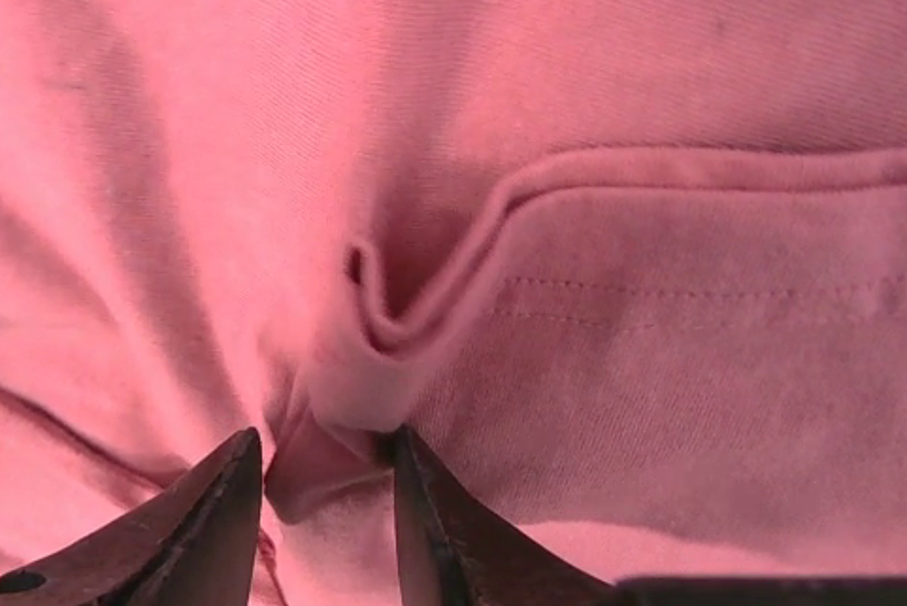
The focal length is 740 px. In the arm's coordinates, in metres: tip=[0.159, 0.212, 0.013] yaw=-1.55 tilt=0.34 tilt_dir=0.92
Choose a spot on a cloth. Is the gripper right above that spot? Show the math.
Cloth: at (560, 191)
Where the gripper would land: (326, 450)
Gap right in the image ≈ 0.036 m
Gap up in the image ≈ 0.058 m
Image right, in the arm's axes = (cos(yaw), sin(yaw)) = (cos(-1.55), sin(-1.55)) = (0.021, -1.000)
Image up, in the arm's axes = (-sin(yaw), cos(yaw)) = (1.000, 0.021)
Move = gap right · image right + gap up · image up = 0.036 · (0.021, -1.000) + 0.058 · (1.000, 0.021) = (0.059, -0.035) m
Goal = tip + move = (0.159, 0.212) + (0.059, -0.035) = (0.218, 0.177) m
Length of the move = √(0.059² + (-0.035)²) = 0.069 m
Lined up (within 0.02 m)? 0.069 ≥ 0.02, so no
